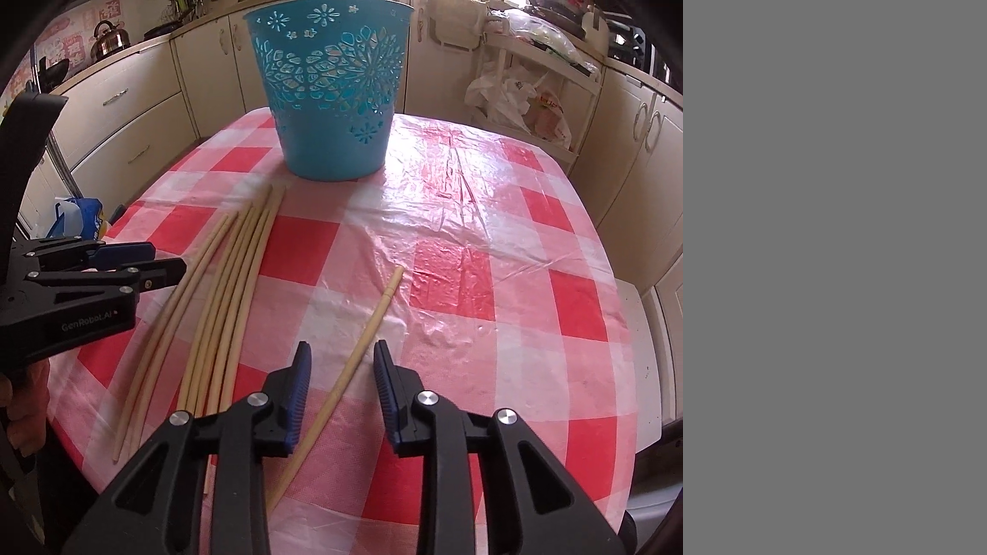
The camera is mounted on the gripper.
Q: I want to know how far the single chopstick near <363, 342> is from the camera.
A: About 13.3 cm.
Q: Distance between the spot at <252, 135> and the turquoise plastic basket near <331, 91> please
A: About 19.0 cm.
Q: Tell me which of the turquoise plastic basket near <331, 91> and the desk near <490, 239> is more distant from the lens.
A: The desk.
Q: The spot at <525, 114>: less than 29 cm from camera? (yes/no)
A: No.
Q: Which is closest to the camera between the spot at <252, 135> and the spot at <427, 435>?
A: The spot at <427, 435>.
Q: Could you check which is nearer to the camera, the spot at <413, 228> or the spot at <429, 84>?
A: The spot at <413, 228>.
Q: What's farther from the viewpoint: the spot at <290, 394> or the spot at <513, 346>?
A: The spot at <513, 346>.
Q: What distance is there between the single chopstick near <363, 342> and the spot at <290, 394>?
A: About 6.0 cm.
